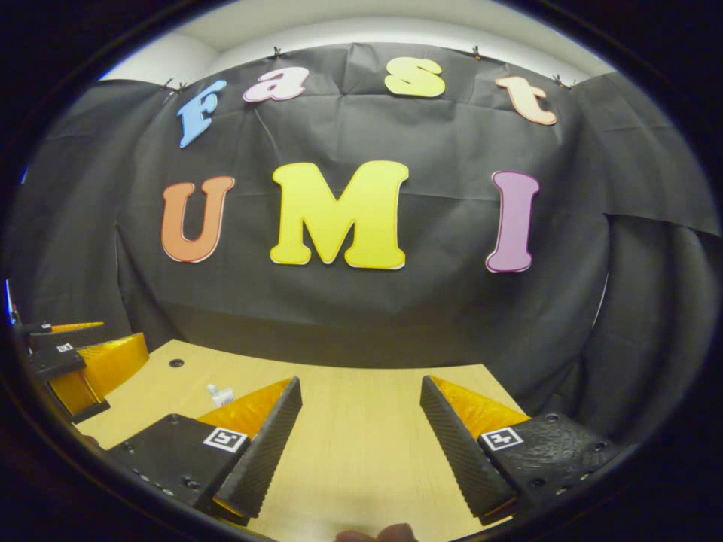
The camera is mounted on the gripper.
How much distance separates the camera from the point at x=429, y=350?
a) 0.65 m b) 0.32 m
Answer: a
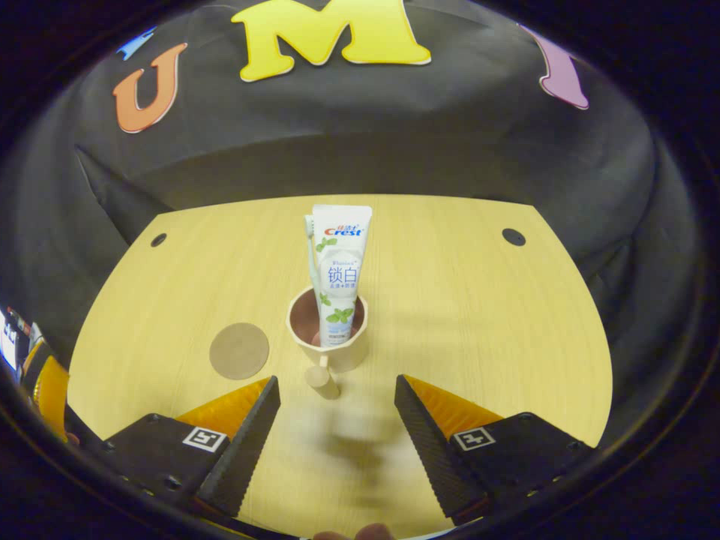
How much distance separates the camera from the point at x=362, y=403?
a) 0.24 m b) 0.59 m c) 0.38 m
Answer: a
